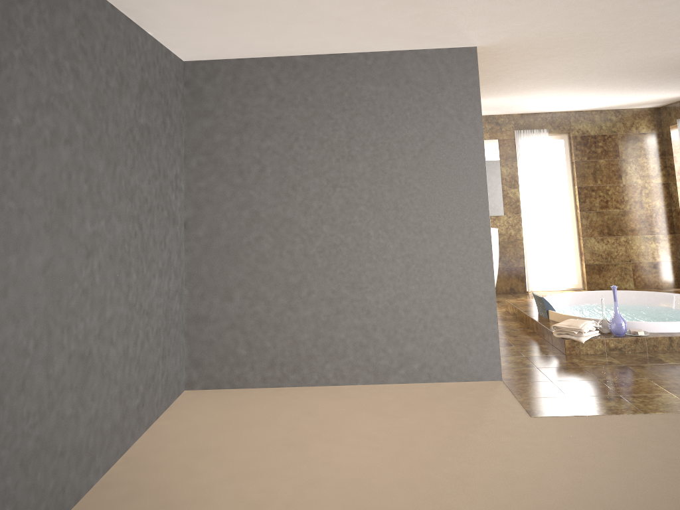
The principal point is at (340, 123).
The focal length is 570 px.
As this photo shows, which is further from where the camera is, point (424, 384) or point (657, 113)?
point (657, 113)

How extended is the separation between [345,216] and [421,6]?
67.4 inches

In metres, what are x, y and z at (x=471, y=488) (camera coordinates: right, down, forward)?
(0.61, 1.68, 2.64)

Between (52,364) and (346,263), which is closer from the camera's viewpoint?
(52,364)

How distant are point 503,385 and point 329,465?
166 centimetres

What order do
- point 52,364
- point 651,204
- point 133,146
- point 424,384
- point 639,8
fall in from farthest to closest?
point 651,204 > point 424,384 > point 639,8 > point 133,146 > point 52,364

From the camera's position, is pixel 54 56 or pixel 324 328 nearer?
pixel 54 56

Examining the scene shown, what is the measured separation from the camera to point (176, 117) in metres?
4.34

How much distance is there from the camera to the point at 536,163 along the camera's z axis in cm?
814

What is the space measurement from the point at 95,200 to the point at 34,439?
1.09 metres

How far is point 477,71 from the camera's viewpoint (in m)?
4.49

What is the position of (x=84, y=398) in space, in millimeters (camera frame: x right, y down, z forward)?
(-1228, 1323, 2761)

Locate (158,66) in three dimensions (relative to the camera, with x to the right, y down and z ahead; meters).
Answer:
(-1.27, -0.39, 4.00)

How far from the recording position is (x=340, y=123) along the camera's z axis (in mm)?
4477

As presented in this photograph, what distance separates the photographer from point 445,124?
4442mm

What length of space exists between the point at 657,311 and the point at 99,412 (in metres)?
5.50

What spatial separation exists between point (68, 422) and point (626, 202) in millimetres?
7547

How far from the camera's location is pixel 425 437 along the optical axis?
127 inches

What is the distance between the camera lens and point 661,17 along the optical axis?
13.0ft

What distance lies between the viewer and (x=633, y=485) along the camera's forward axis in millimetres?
2606

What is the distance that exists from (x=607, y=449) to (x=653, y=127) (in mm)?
6217

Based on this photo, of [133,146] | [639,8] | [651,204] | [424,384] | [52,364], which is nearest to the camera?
[52,364]

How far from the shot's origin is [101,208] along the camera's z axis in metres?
3.04
